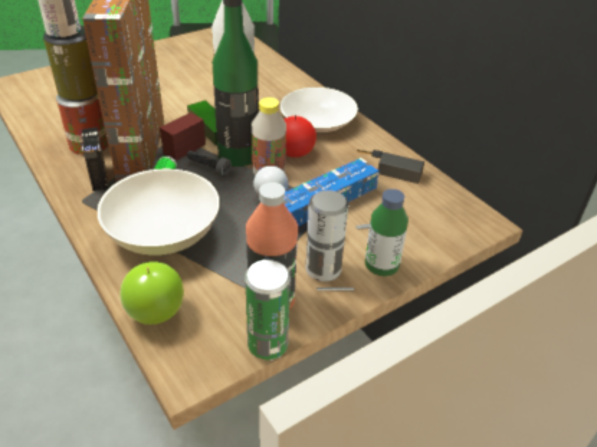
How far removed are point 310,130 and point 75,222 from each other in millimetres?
425

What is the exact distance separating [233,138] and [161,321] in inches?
14.85

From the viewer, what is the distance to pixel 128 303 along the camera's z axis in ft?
2.53

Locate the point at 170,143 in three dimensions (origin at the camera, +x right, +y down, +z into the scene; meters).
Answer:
(-0.228, -0.143, 1.068)

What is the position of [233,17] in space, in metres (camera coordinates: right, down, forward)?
(-0.100, -0.317, 0.920)

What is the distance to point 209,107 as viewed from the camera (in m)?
1.18

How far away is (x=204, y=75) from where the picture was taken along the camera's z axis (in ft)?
4.38

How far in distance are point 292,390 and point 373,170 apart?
0.70m

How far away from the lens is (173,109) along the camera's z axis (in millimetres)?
1221

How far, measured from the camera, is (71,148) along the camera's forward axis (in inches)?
42.86

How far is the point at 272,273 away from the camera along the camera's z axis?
705 mm

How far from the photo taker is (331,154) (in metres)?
1.12

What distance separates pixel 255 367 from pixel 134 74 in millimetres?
482

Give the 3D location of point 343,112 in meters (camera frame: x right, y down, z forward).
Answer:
(0.090, -0.223, 1.211)

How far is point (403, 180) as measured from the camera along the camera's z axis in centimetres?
106.7

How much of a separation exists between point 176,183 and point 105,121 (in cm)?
14.6

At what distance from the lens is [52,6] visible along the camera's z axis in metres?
0.92
